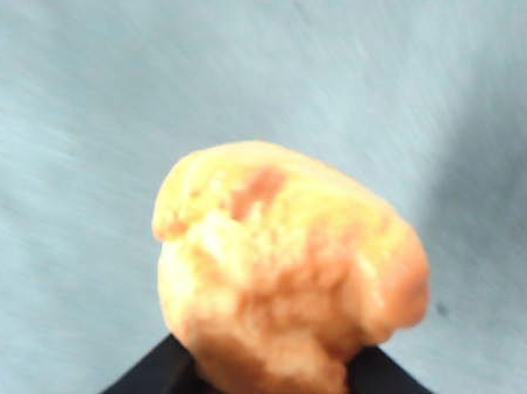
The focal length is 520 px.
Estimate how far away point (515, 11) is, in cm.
25.0
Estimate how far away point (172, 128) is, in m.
0.300
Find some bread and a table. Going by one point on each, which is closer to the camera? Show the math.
Bread: at (283, 270), depth ≈ 8.5 cm
Table: at (22, 152), depth ≈ 33.0 cm
Depths: 8.5 < 33.0
Closer: bread
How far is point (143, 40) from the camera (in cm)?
31.4
